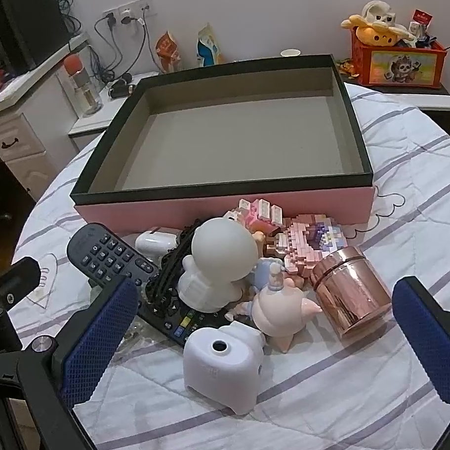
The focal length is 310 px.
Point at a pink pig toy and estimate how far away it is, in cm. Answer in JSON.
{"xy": [281, 309], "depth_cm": 19.0}
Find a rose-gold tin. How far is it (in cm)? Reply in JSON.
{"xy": [348, 292], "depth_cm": 18.4}
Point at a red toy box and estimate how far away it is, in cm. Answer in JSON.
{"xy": [397, 62], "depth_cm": 90.9}
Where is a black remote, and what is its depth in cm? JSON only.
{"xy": [106, 255], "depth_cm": 22.1}
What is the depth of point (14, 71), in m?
0.830
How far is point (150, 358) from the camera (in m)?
0.201
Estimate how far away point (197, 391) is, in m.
0.181
